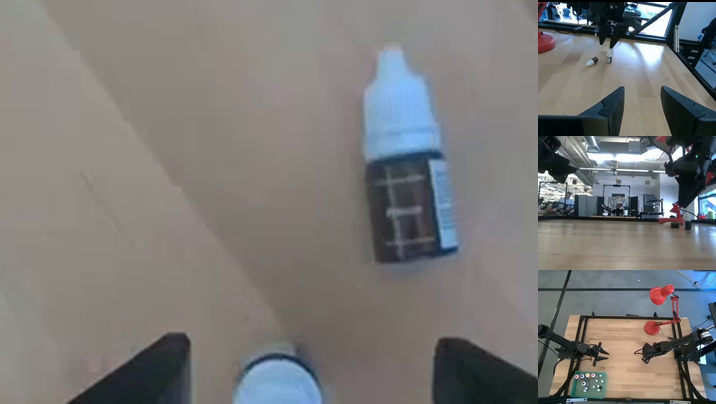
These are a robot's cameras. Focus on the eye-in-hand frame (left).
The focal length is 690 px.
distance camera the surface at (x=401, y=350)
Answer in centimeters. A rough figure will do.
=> It's 17 cm away.
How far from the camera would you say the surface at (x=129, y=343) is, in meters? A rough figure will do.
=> About 0.17 m.
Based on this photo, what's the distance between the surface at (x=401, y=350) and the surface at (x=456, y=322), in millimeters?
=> Approximately 15 mm.
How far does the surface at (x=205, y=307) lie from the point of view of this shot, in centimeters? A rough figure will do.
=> 17 cm.
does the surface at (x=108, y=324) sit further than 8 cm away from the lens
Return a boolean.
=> True
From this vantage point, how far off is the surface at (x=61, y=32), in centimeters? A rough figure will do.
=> 17 cm.
